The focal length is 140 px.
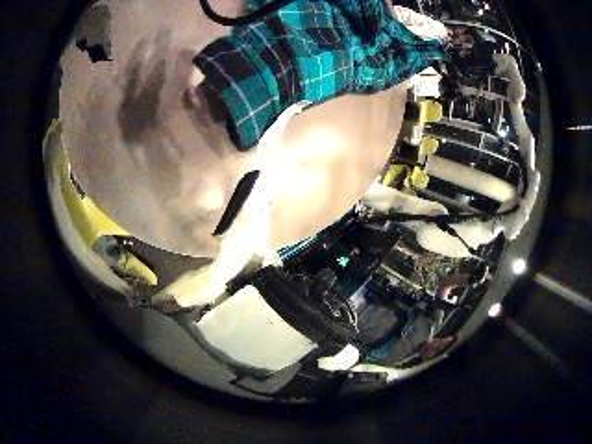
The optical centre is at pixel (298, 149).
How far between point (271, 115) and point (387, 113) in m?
0.37

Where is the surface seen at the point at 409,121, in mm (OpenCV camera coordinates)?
(2310, -594, 2375)

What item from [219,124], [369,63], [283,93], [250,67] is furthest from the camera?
[369,63]

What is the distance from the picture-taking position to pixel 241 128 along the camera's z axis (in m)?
0.09

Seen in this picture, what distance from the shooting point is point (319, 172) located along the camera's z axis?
230mm

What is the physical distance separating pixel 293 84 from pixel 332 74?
54 mm

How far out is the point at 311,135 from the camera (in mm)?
202

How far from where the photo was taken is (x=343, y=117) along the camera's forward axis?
0.765ft

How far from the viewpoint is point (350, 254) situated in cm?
32.3

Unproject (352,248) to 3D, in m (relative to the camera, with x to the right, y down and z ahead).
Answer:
(0.153, 0.280, 0.327)

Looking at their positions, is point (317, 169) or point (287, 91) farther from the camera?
point (317, 169)

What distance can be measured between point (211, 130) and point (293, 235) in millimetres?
223

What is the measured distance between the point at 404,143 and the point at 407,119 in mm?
594

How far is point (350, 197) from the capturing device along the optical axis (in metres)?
0.32

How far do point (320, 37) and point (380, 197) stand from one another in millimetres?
477

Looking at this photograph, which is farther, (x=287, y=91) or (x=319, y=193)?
(x=319, y=193)

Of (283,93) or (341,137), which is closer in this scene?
(283,93)

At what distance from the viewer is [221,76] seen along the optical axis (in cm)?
6.8

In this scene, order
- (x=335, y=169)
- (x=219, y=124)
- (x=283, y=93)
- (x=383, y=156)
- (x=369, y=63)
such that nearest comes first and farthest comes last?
1. (x=283, y=93)
2. (x=219, y=124)
3. (x=369, y=63)
4. (x=335, y=169)
5. (x=383, y=156)

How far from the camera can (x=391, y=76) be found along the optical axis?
0.732 feet

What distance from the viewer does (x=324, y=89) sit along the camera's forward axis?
134mm

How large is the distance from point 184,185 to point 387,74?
356mm

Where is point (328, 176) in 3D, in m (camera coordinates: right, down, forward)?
(0.055, 0.048, 0.247)
